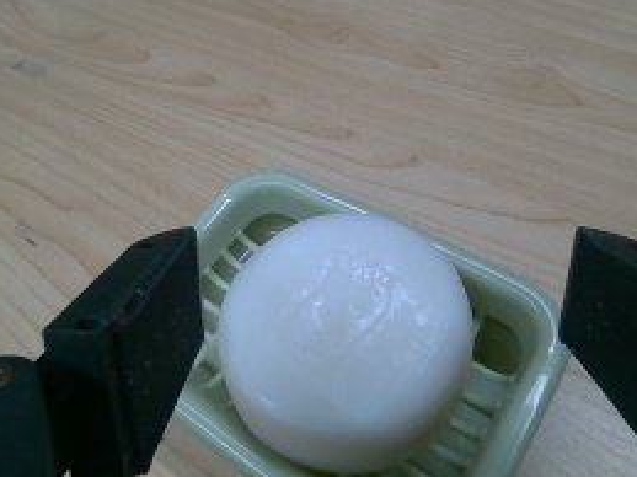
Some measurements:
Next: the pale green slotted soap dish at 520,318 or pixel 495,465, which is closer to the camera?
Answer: pixel 495,465
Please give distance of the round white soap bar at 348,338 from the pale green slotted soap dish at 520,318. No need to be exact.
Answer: ~0.05 m
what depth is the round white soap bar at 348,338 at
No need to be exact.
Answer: ~0.13 m
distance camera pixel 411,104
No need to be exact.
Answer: ~0.24 m
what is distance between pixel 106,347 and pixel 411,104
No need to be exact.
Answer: ~0.20 m
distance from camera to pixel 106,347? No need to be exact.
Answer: ~0.07 m
